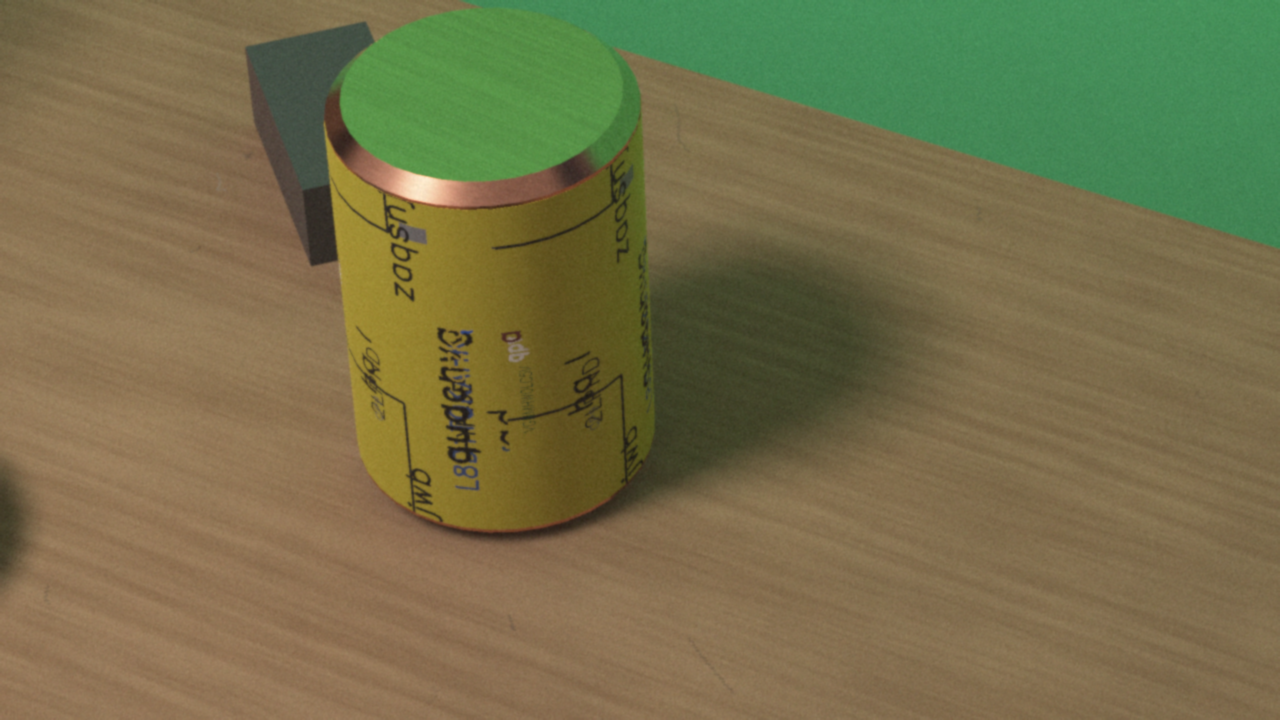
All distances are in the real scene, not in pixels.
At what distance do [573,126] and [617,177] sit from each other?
16mm

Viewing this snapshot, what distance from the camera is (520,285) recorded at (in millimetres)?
973

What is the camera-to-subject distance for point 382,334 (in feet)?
3.264

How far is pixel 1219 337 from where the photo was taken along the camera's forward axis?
1074 mm

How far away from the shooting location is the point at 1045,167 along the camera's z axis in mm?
1250

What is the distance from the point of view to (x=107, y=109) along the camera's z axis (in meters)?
1.161

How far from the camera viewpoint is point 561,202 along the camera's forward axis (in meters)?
0.962

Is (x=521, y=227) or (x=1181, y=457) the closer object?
(x=521, y=227)

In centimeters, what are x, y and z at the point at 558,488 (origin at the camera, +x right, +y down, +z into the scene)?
(-2.0, 3.1, 101.8)

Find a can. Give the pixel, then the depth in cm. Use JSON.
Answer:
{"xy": [494, 267], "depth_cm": 96.8}

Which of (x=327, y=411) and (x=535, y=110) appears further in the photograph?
(x=327, y=411)

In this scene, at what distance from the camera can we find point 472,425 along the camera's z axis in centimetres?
100.1

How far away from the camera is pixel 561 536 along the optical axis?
1.027 metres

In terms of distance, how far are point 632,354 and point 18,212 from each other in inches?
8.08

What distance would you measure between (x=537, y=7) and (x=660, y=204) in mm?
207

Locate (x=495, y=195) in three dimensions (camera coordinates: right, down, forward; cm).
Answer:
(-3.3, -3.7, 95.6)

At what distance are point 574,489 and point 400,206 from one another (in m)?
0.096

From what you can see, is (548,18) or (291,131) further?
(291,131)
